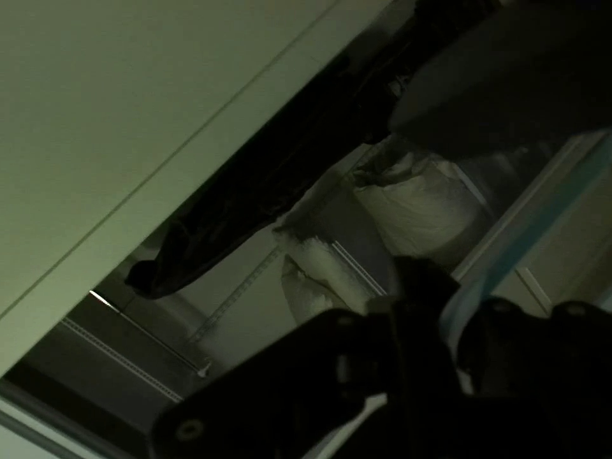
Q1. The spot at pixel (106, 398) vs the spot at pixel (45, 160), which is nearer the lens?
A1. The spot at pixel (45, 160).

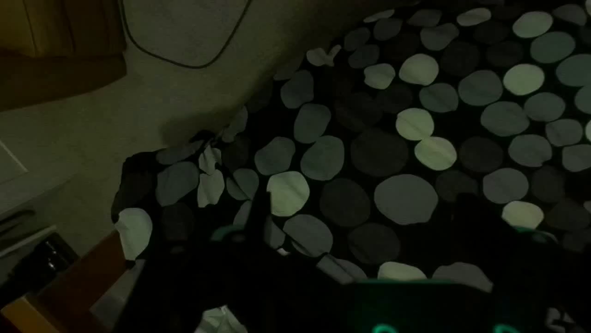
Q2. The spot at pixel (275, 204) vs the spot at pixel (202, 30), which is nearer the lens?
A2. The spot at pixel (275, 204).

